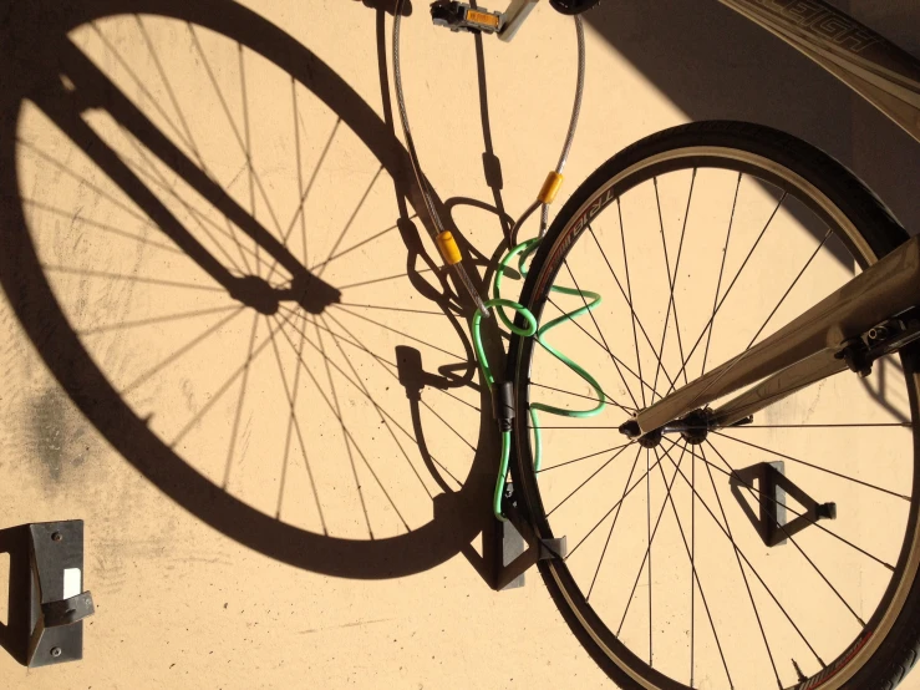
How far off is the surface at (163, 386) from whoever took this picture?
4.1 feet
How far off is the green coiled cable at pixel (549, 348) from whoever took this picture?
4.5 feet
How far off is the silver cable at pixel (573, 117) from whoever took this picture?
4.7 feet
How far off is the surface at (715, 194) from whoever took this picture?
5.4 feet
